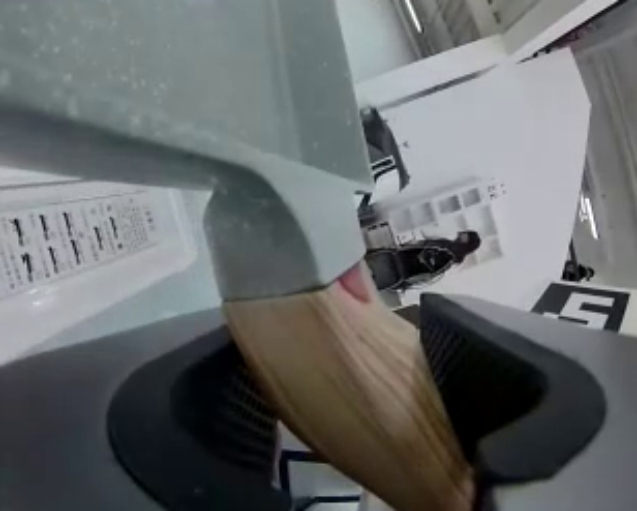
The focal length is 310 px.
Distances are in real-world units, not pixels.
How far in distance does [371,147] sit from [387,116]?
130.8 centimetres

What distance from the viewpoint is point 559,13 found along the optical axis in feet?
3.780

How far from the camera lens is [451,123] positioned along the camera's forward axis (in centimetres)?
309.6

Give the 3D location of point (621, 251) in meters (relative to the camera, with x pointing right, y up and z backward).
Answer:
(7.457, -0.516, -5.968)

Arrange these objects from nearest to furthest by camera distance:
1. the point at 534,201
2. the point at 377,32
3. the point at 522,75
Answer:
1. the point at 522,75
2. the point at 534,201
3. the point at 377,32

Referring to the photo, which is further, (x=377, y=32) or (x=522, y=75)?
(x=377, y=32)

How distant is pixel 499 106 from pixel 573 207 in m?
1.688

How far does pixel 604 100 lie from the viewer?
4.343 metres

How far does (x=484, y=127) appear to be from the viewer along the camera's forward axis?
3039mm

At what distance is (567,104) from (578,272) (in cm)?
369.4

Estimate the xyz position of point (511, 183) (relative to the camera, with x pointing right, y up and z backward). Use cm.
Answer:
(226.6, 73.1, -319.1)

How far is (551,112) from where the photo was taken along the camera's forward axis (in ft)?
9.326

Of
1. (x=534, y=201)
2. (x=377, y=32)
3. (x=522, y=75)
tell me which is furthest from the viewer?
(x=377, y=32)

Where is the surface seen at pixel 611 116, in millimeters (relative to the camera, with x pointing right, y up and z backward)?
(6180, 2431, -4442)

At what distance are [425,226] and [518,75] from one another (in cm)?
215.1

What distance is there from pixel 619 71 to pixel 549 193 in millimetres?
3789

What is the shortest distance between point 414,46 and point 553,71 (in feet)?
7.319

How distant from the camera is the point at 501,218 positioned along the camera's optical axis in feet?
10.964

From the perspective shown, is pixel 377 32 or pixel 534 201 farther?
pixel 377 32

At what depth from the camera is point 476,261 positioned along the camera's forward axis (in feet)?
11.686

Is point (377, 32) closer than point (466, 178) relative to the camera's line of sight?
No

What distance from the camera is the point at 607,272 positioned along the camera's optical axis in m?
6.670

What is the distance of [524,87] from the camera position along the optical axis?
279.7cm
